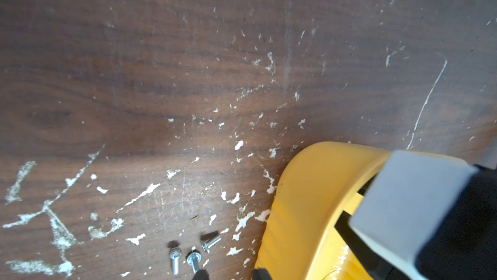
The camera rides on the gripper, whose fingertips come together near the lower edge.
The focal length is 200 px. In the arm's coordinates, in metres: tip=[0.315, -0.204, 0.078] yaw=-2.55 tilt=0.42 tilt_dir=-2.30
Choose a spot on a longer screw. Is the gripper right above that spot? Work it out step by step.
Longer screw: pixel (194, 256)
Where the gripper would land: (193, 207)
Gap right in the picture ≈ -0.002 m
Gap up in the picture ≈ -0.043 m
Picture right, in the arm's axes = (cos(yaw), sin(yaw)) = (cos(-2.55), sin(-2.55)) = (-0.830, -0.558)
Picture up, in the arm's axes = (-sin(yaw), cos(yaw)) = (0.558, -0.830)
Move = gap right × picture right + gap up × picture up = -0.002 × (-0.830, -0.558) + (-0.043) × (0.558, -0.830) = (-0.022, 0.037) m
Target = tip + move = (0.315, -0.204) + (-0.022, 0.037) = (0.293, -0.167) m
Length of the move = √((-0.022)² + 0.037²) = 0.043 m
Lined up (within 0.02 m)? 0.043 ≥ 0.02, so no
